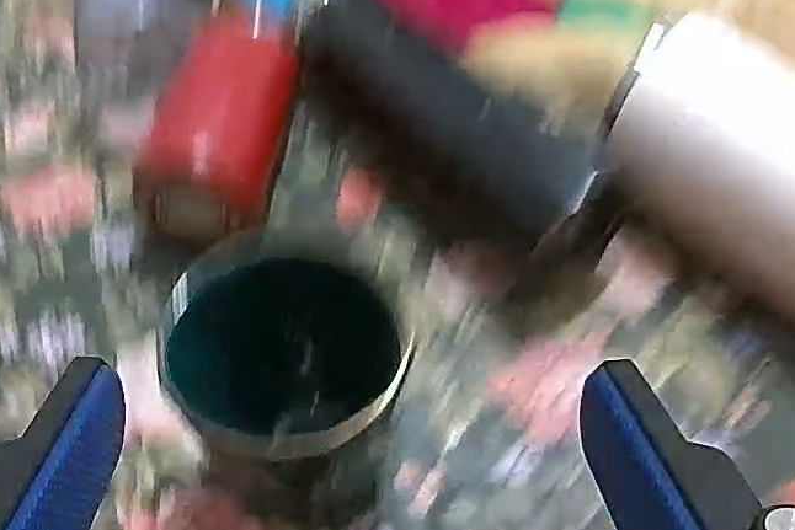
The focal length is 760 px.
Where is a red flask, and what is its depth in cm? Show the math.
Location: (220, 135)
Endpoints: (152, 107), (283, 153)
Size in the image = √((283 − 152)² + (153 − 107)²) = 139 px
Physical size ≈ 6.5 cm
Distance from the camera = focal length × physical size ÷ size in the image = 760 × 6.5 ÷ 139 = 35.5 cm
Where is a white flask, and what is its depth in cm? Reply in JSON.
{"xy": [751, 169], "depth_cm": 27.8}
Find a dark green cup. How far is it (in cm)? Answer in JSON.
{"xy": [288, 358], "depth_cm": 25.9}
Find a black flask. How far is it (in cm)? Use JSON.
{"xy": [441, 132], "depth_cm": 32.5}
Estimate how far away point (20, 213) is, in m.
0.380
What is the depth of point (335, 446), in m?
0.196
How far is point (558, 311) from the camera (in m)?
0.315
